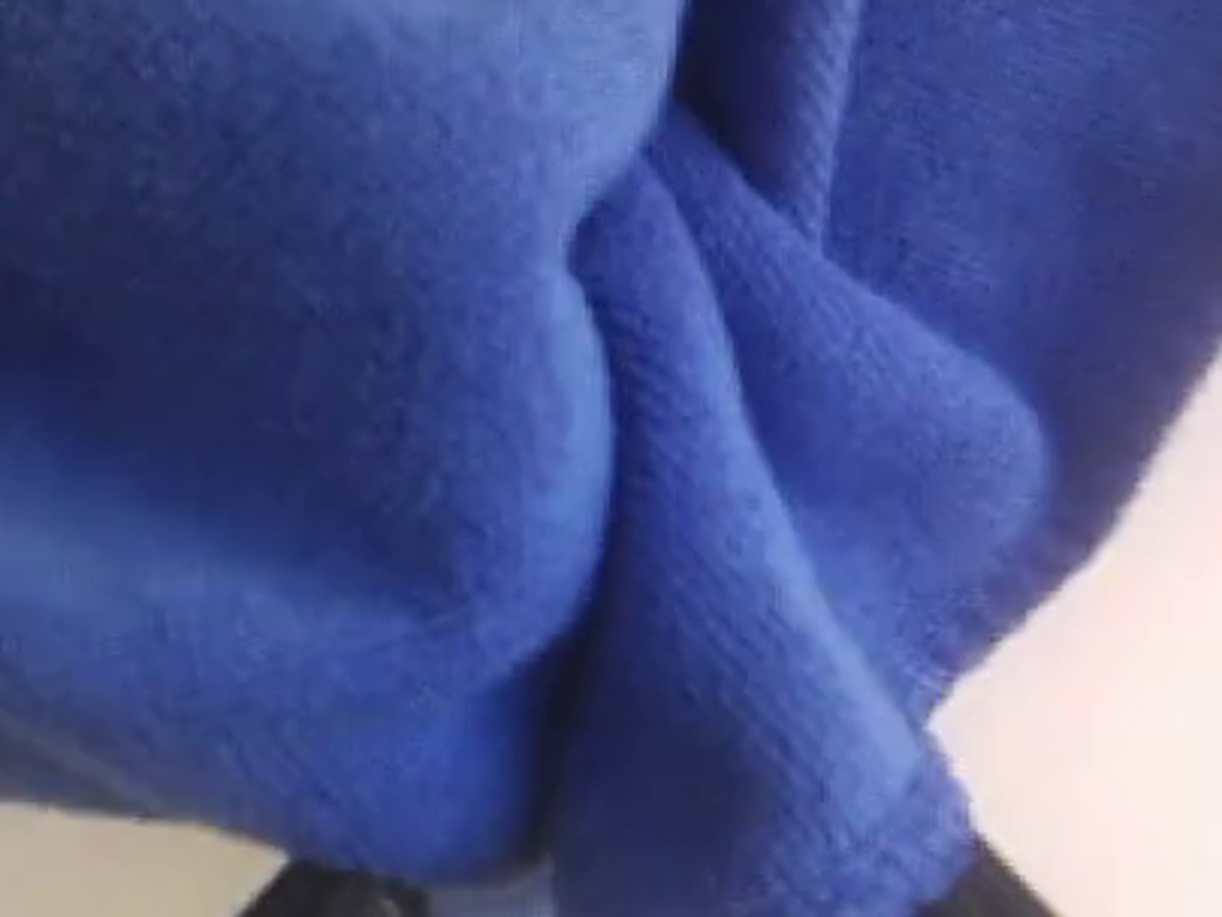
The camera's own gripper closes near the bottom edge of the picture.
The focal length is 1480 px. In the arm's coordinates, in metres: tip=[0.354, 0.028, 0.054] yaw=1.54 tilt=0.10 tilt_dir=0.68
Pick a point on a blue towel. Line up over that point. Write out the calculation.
Blue towel: at (414, 372)
Going straight down, the gripper lands at: (612, 648)
Error right in the picture: about -0.017 m
Error up in the picture: about 0.049 m
Picture right, in the arm's axes = (cos(yaw), sin(yaw)) = (cos(1.54), sin(1.54)) = (0.031, 1.000)
Picture up, in the arm's axes = (-sin(yaw), cos(yaw)) = (-1.000, 0.031)
Move = error right * picture right + error up * picture up = -0.017 * (0.031, 1.000) + 0.049 * (-1.000, 0.031) = (-0.050, -0.015) m
New position = tip + move = (0.354, 0.028) + (-0.050, -0.015) = (0.304, 0.013) m
Length of the move = sqrt((-0.050)^2 + (-0.015)^2) = 0.052 m
Lined up before the move (within 0.02 m)? 0.052 >= 0.02, so no
